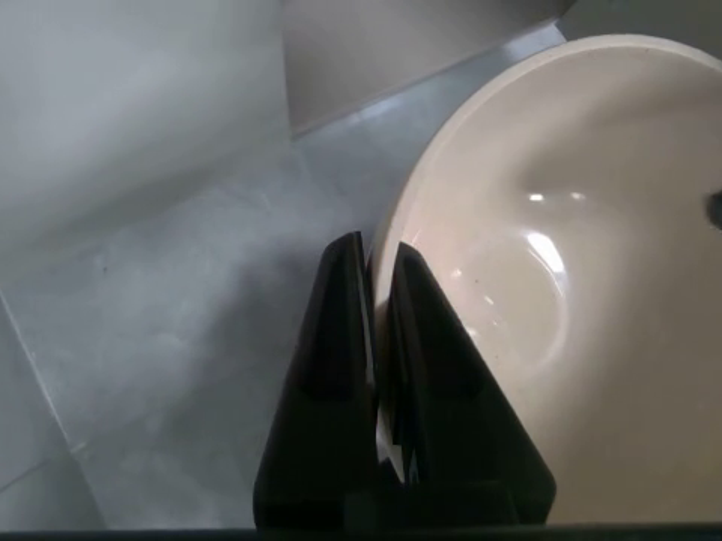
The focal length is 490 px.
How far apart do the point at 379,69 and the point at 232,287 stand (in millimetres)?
340

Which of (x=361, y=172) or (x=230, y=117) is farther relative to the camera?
(x=361, y=172)

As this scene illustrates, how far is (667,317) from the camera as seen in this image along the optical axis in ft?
0.546

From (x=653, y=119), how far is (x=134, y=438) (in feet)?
2.258

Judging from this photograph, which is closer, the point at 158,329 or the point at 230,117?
the point at 230,117

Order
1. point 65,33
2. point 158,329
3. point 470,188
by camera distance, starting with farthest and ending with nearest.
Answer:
point 158,329 > point 65,33 > point 470,188

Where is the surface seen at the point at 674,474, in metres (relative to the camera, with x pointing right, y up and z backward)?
(0.093, -0.061, -0.149)

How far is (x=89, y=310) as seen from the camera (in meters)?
0.638

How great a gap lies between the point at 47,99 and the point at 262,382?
471 mm

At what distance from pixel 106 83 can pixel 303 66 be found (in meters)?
0.282

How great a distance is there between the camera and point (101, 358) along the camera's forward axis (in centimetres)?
63.9

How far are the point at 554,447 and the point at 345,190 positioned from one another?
58.2cm

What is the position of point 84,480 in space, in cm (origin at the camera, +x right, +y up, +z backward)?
(-37.0, -28.1, -63.0)

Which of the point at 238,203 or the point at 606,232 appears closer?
the point at 606,232

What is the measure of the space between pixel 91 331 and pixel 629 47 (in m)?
0.682

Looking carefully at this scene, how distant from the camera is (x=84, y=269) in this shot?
0.639 meters

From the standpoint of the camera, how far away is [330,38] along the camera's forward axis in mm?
542

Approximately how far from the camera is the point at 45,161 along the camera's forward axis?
34.6 cm

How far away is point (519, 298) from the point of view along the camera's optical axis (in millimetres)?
168

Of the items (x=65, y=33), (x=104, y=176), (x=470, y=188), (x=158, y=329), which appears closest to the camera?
(x=470, y=188)

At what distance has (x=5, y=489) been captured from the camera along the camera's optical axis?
0.499 metres

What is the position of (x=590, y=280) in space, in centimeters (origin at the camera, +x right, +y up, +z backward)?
(7.8, -0.3, -17.2)

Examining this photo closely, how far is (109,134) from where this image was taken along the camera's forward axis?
0.354 meters
